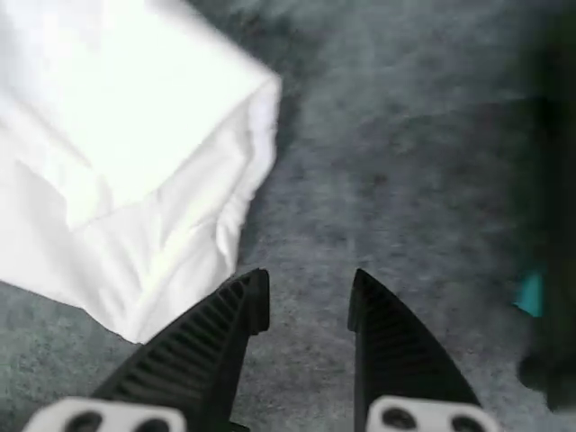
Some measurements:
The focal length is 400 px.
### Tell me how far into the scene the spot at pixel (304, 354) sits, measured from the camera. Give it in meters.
0.211 m

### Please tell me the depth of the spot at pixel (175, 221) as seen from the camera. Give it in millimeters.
179 mm

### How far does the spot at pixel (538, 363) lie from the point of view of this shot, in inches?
7.4 in

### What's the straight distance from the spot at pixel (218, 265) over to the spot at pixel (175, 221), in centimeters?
2.7 cm

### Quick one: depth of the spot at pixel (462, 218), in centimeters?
18.2 cm

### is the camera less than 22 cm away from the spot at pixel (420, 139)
yes

